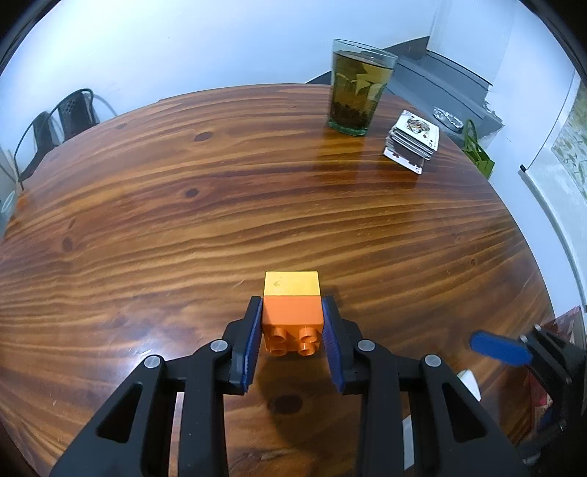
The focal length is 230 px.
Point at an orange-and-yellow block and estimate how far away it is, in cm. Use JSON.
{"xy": [292, 320], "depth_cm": 11.4}
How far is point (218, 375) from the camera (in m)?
0.068
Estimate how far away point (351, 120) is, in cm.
27.2
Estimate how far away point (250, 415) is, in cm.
11.5
